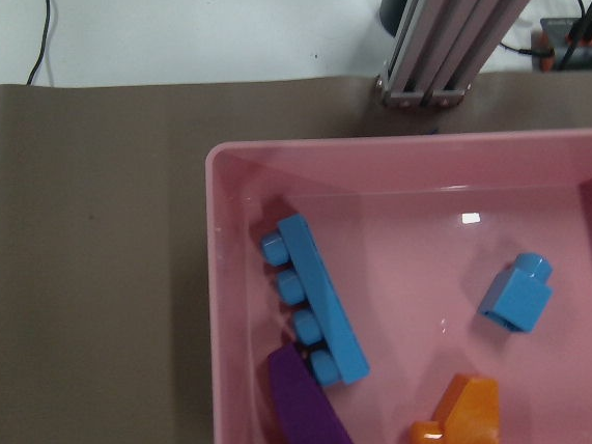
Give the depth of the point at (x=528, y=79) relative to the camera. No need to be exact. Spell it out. forty-one centimetres
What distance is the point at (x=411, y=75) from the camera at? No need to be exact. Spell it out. thirty-six centimetres
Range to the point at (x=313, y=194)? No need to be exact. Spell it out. thirty-nine centimetres
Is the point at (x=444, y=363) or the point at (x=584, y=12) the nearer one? the point at (x=444, y=363)
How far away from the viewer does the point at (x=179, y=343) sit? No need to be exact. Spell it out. thirty-seven centimetres
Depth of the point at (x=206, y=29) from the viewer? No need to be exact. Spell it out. fifty-five centimetres
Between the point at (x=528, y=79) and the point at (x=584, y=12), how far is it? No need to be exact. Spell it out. twenty-one centimetres
